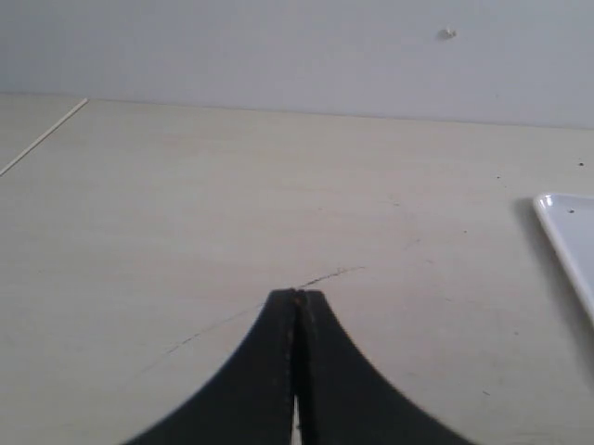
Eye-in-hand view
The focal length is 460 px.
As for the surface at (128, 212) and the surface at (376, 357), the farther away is the surface at (128, 212).
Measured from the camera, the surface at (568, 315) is 36.8 centimeters away.
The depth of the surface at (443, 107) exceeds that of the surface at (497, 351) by 33.9 centimeters.
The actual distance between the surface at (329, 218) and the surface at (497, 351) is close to 19.9 centimeters.
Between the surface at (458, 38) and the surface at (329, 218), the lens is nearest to the surface at (329, 218).
